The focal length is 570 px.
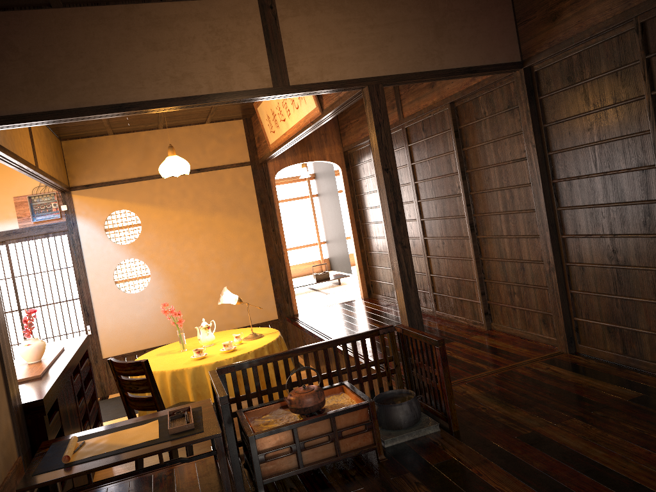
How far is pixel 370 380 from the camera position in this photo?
3492 mm

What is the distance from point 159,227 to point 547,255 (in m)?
4.64

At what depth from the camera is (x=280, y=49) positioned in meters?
3.40

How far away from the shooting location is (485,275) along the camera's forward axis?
4.93 m

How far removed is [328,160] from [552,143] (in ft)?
13.2

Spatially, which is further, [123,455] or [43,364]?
[43,364]

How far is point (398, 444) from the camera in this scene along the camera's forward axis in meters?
2.99

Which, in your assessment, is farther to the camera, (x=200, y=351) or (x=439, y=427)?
(x=200, y=351)

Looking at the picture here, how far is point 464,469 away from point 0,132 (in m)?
3.48

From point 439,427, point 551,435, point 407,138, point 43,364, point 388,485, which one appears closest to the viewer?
point 388,485

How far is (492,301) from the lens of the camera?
16.1 ft

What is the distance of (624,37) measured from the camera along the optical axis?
10.3 ft

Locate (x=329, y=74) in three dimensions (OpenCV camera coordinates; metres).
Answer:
(0.01, -0.95, 3.49)

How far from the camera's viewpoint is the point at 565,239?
389 cm

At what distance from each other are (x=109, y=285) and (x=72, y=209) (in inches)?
38.7

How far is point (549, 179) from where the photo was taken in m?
3.91

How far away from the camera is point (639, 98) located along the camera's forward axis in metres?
3.11

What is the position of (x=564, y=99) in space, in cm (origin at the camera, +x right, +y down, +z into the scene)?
(153, -84, 367)

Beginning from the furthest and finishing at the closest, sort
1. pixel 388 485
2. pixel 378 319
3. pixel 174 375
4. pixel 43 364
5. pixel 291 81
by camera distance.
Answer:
1. pixel 378 319
2. pixel 174 375
3. pixel 43 364
4. pixel 291 81
5. pixel 388 485

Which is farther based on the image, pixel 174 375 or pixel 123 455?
pixel 174 375

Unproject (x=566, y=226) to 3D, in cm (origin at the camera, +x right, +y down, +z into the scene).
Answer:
(162, -2, 386)

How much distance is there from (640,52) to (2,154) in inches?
152

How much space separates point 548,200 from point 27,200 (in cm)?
554
